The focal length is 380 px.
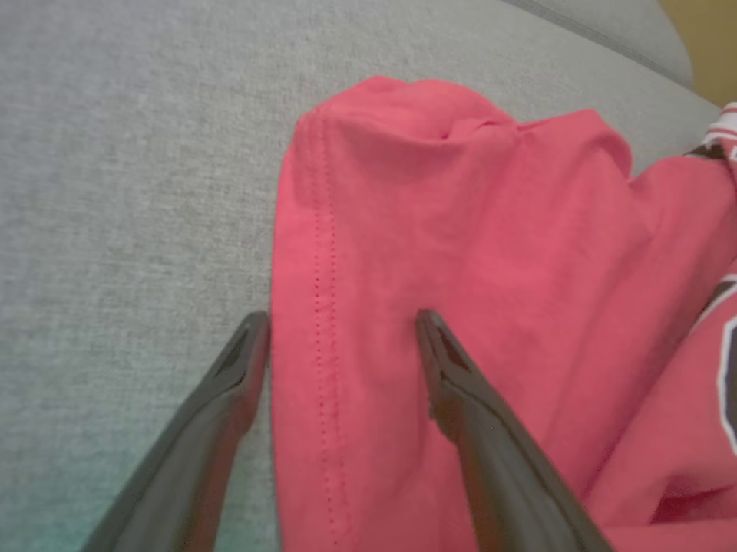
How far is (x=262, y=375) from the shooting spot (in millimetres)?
88

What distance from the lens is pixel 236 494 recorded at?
8.1 cm

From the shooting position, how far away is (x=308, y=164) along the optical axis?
11.9cm

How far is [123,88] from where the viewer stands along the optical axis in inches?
4.34

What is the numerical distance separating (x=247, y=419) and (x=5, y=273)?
0.07 m

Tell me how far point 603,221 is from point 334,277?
0.323ft

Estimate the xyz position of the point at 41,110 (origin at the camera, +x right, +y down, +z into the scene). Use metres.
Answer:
(-0.091, -0.047, 0.097)

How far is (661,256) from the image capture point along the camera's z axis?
0.14 meters

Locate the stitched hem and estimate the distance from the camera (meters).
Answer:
(318, 307), 0.102 meters

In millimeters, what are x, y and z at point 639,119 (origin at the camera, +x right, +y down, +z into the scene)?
(174, -100, 251)

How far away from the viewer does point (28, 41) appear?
10.5 centimetres

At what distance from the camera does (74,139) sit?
0.319 ft

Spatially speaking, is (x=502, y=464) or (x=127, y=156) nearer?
(x=502, y=464)

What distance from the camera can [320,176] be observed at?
11.7 centimetres

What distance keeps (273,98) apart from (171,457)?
11.8 centimetres

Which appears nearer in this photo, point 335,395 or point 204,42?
point 335,395

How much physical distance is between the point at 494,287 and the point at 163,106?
0.12m
